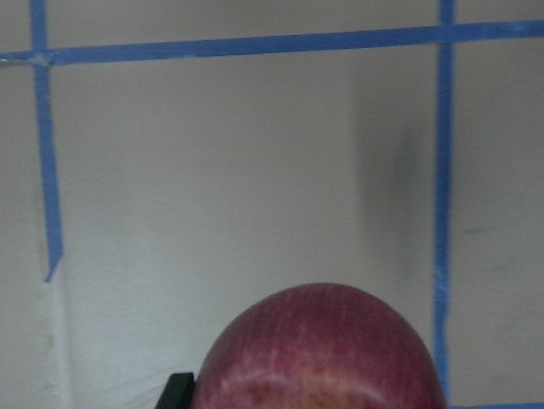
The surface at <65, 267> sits 0.316m from the camera.
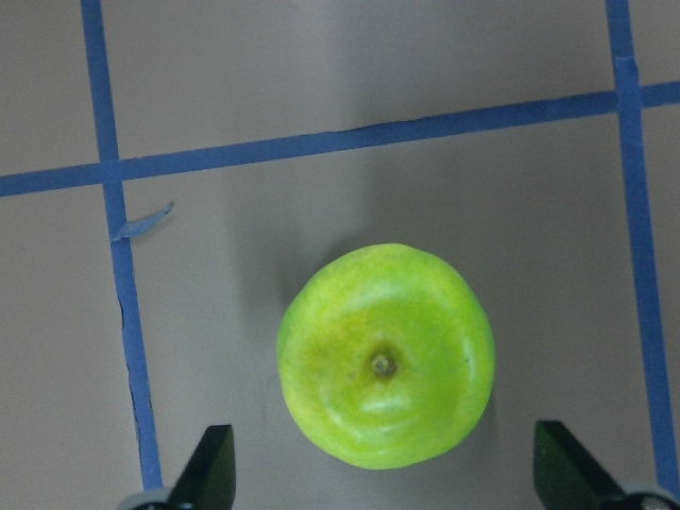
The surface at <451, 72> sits 0.221m from the camera.
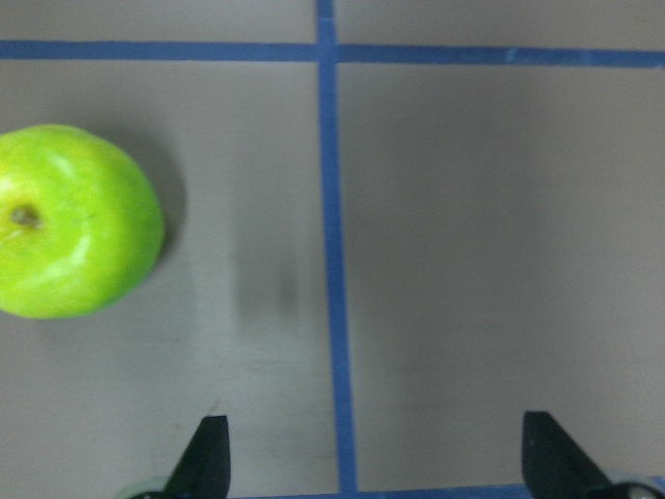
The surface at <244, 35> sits 0.249m from the camera.
